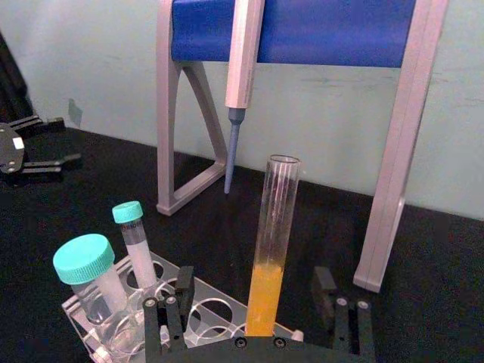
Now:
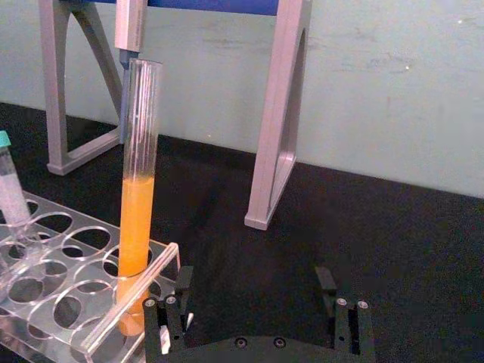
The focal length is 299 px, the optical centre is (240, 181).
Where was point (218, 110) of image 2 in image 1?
[316, 147]
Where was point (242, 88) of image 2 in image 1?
[343, 125]
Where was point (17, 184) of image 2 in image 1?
[147, 250]
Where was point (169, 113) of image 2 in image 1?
[264, 149]
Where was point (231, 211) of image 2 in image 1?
[336, 264]
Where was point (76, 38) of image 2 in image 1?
[179, 82]
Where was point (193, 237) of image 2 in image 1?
[299, 295]
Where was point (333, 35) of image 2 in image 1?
[459, 67]
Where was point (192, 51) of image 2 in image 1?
[290, 91]
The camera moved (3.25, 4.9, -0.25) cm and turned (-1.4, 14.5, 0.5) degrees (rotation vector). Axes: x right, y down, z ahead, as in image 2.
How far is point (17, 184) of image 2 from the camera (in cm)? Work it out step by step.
Same point in image 1: (147, 250)
Lens distortion: small
With the camera's turn undone = (147, 250) rotated by (1.4, -14.5, -0.5) degrees = (56, 252)
Disparity in y = 252 − 184 = 68 px
Pixels from centre = 252 − 181 = 71 px
Depth = (focal length × move down − pixels from centre × move ahead) ÷ disparity = (299 × 4.9 − 71 × (-0.25)) ÷ 68 = (1465.1 − (-17.75)) ÷ 68 = 1482.85 ÷ 68 = 21.8 cm
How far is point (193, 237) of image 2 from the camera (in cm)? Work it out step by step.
Same point in image 1: (299, 295)
Lens distortion: small
With the camera's turn undone = (299, 295) rotated by (1.4, -14.5, -0.5) degrees = (223, 285)
Disparity in y = 285 − 237 = 48 px
Pixels from centre = 285 − 181 = 104 px
Depth = (focal length × move down − pixels from centre × move ahead) ÷ disparity = (299 × 4.9 − 104 × (-0.25)) ÷ 48 = (1465.1 − (-26)) ÷ 48 = 1491.1 ÷ 48 = 31.1 cm
